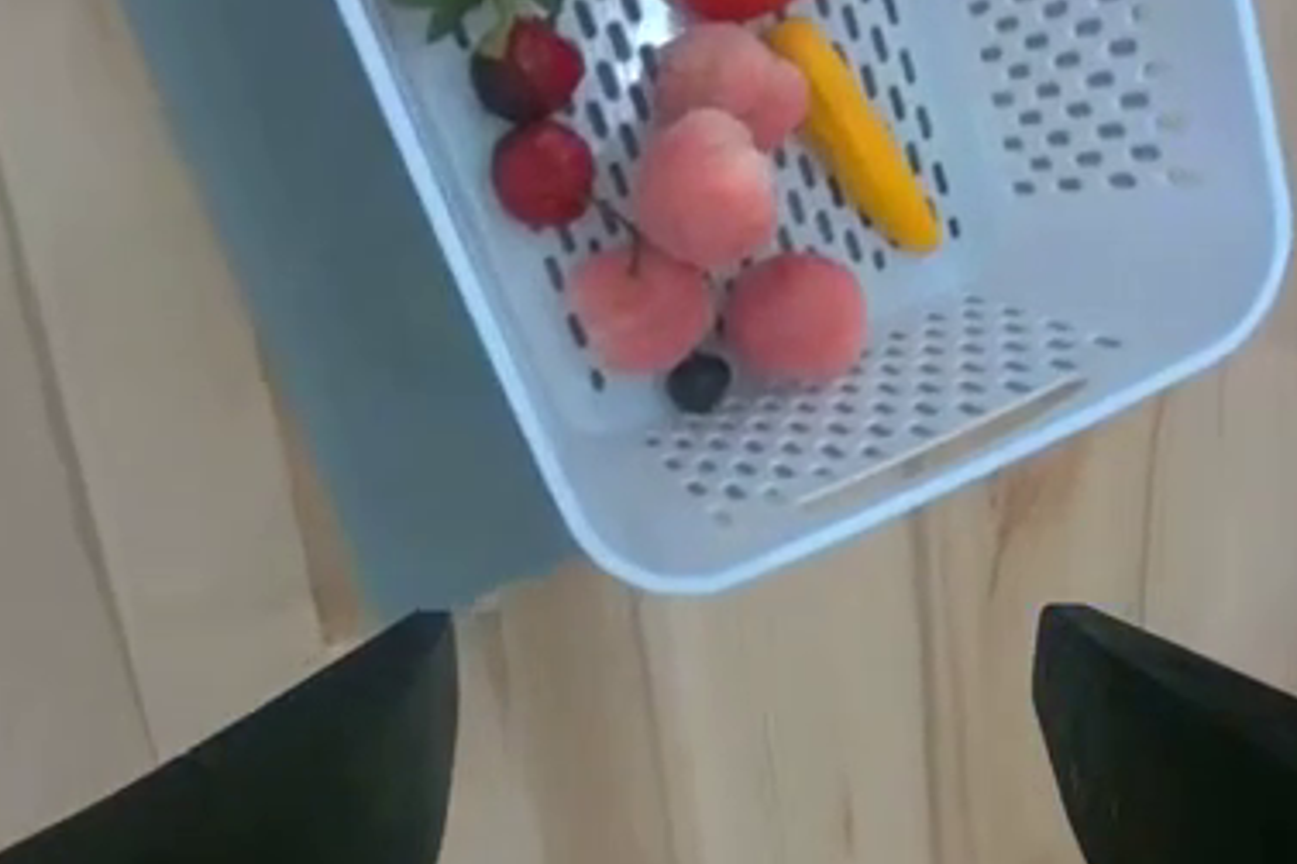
[request] Were the wrist camera rolled upside down about its lens axis, would the pink toy fruit at (796, 311) show up to the left or right of the small red fruit at (545, 160)? Answer in JSON.
[reply] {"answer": "left"}
[request] If the photo were a map with north at the top, would the small red fruit at (545, 160) be south of the pink toy fruit at (796, 311)? Answer in JSON.
[reply] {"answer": "no"}
[request] If fog creeps into the image from the bottom edge, which of the small red fruit at (545, 160) or the pink toy fruit at (796, 311) is swallowed first? Answer in JSON.
[reply] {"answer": "the pink toy fruit"}
